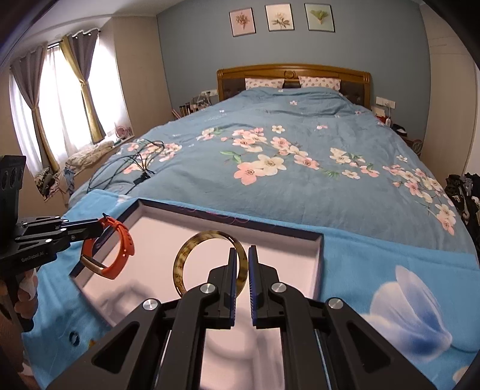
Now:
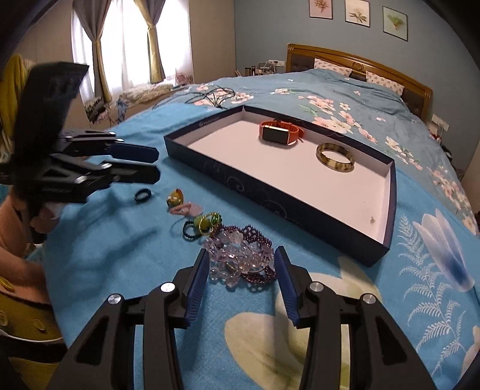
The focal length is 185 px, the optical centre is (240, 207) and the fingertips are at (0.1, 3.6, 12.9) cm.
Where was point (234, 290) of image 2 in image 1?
out of view
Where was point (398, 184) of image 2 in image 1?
[337, 265]
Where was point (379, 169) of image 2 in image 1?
[308, 248]
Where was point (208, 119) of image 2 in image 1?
[104, 236]
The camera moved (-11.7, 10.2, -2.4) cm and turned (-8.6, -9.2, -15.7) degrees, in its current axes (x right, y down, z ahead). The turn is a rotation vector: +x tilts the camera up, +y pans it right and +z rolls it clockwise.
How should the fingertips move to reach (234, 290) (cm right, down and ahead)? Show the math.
In image 1: out of view, so can't triangulate
Depth by eye ≈ 12.8 cm
Right of the camera ≈ -0.5 cm
Down from the camera ≈ 6.2 cm
Offset = (right, down, depth) - fingertips = (-0.5, 6.2, 12.8) - (0.1, 3.6, 12.9) = (-0.6, 2.6, -0.1) cm
Would the fingertips close on that exact spot? no
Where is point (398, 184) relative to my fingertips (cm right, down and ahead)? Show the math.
In image 1: (337, 265)
Lens distortion: too large to triangulate
Depth by eye ≈ 20.4 cm
Right of the camera ≈ 24.2 cm
Down from the camera ≈ -3.6 cm
Offset = (right, down, depth) - fingertips = (24.2, -3.6, 20.4) - (0.1, 3.6, 12.9) = (24.1, -7.2, 7.5) cm
Would the fingertips close on that exact spot? no
